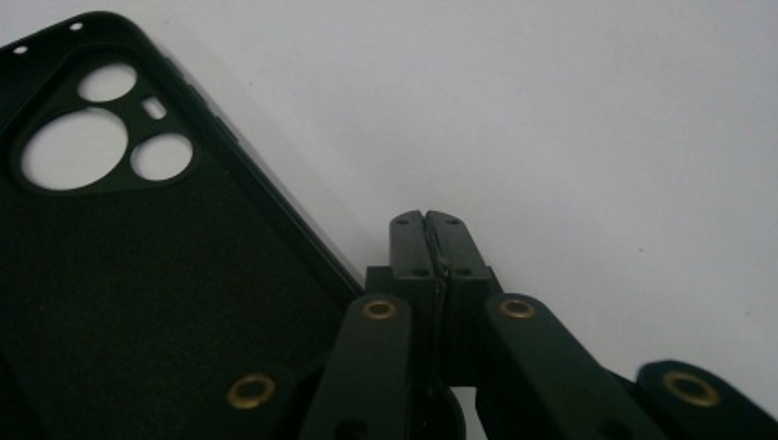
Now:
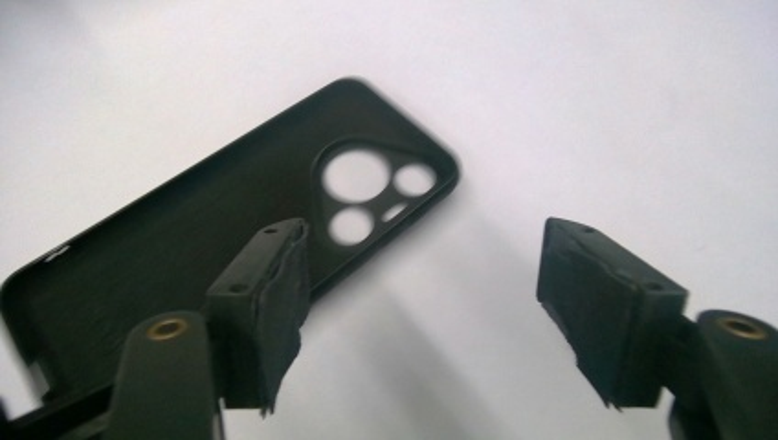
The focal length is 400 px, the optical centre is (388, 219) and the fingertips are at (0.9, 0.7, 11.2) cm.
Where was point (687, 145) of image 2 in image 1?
[631, 105]
